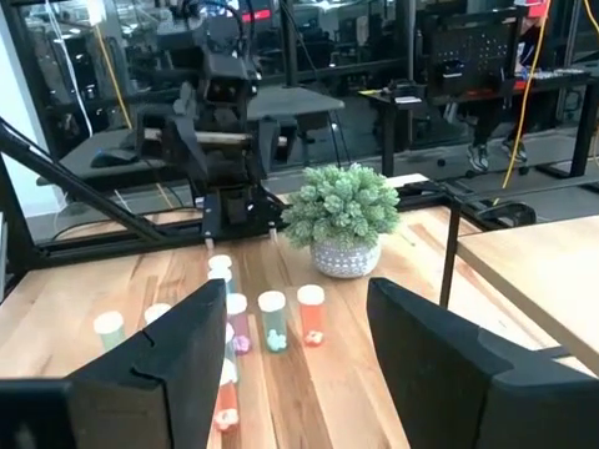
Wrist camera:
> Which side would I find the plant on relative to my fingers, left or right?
right
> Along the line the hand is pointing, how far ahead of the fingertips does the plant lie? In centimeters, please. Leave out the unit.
35.9
